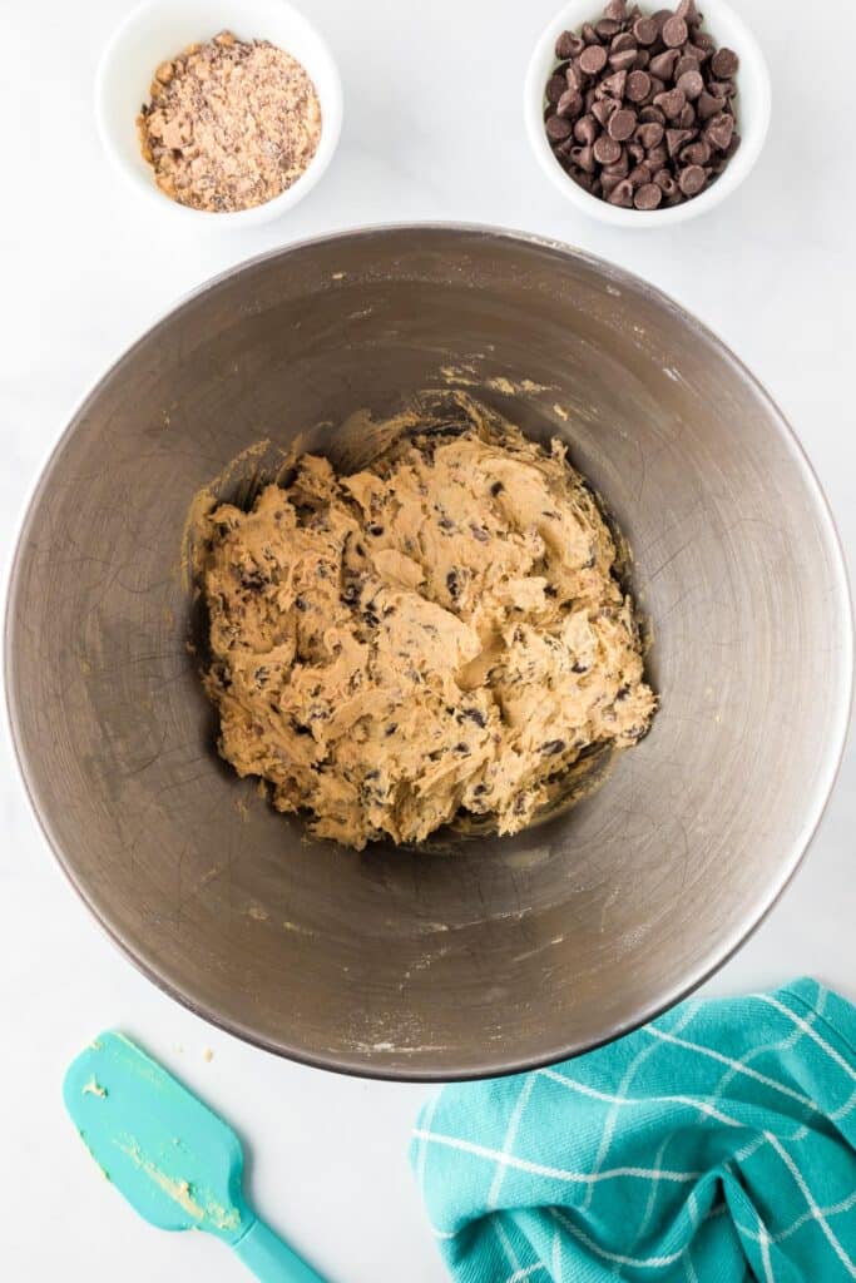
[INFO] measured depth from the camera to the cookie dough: 21.0 in
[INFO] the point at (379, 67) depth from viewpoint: 22.3 in
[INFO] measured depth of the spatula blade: 22.7 in
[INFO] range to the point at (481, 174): 22.2 in
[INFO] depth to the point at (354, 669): 20.9 in
